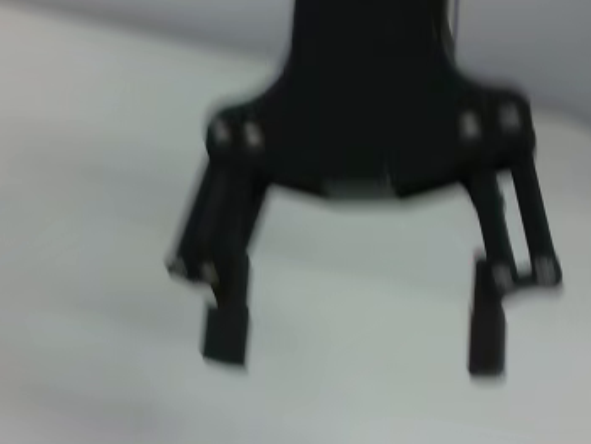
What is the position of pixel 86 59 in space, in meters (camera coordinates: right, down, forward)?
(-0.157, -0.123, 0.777)

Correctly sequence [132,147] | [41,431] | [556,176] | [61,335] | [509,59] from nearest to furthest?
[41,431]
[61,335]
[132,147]
[556,176]
[509,59]

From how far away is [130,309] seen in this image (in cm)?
50.0

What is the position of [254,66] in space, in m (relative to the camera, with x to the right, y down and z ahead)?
(-0.033, -0.123, 0.827)

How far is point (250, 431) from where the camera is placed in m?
0.441

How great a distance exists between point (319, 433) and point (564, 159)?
0.402 metres

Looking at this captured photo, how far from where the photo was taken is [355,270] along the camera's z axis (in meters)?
0.578

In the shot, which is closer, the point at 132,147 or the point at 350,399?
the point at 350,399

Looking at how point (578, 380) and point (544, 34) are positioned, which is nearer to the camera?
point (578, 380)

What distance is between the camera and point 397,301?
1.835ft

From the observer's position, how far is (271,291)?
542mm

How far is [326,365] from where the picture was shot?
0.495 meters

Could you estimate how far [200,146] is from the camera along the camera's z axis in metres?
0.682

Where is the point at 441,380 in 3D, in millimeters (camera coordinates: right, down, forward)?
(70, 77, 503)

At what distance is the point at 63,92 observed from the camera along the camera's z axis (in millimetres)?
715

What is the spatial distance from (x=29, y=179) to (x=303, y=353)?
0.679ft

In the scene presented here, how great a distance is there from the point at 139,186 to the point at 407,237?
0.538ft

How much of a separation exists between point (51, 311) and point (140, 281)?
2.17 inches

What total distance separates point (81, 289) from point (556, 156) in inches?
16.23

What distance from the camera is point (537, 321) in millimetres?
570

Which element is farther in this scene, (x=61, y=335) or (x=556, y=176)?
(x=556, y=176)

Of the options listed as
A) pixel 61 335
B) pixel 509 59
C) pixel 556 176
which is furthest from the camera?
pixel 509 59

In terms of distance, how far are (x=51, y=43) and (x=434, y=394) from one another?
45.0 centimetres
